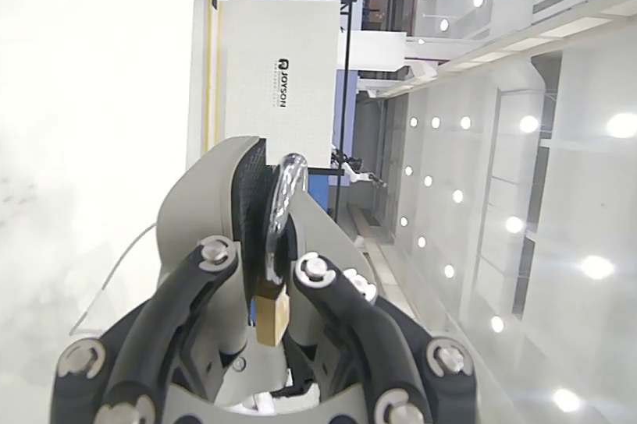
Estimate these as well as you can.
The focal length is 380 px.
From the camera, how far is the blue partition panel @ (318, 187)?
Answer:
3.146 metres.
